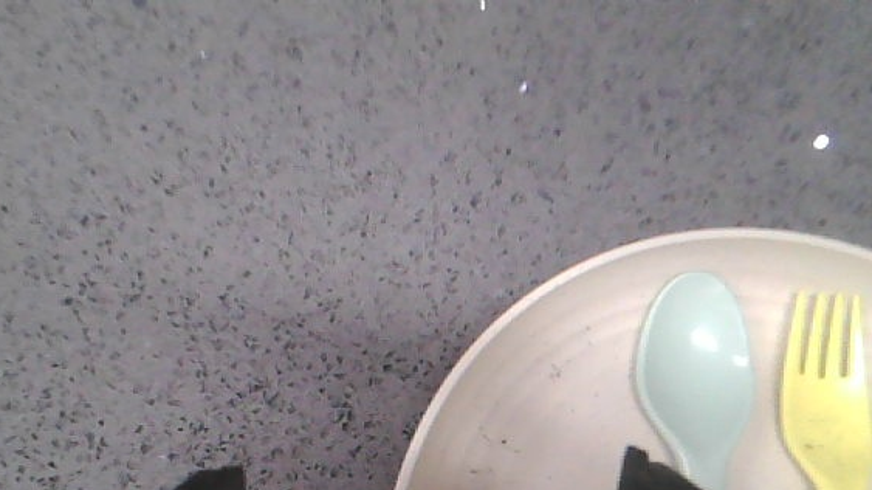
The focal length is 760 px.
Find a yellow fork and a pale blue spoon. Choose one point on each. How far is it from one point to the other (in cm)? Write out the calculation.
Yellow fork: pixel (824, 410), depth ~ 22.5 cm
Pale blue spoon: pixel (694, 372), depth ~ 22.4 cm
Gap across the image ~ 4.0 cm
Depth gap = 22.5 - 22.4 = 0.1 cm
Straight-line distance = sqrt(gap across the image**2 + depth gap**2) = sqrt(4.0**2 + 0.1**2) = 4.0 cm
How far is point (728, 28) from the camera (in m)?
0.270
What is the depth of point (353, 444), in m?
0.227
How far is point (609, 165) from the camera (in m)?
0.254
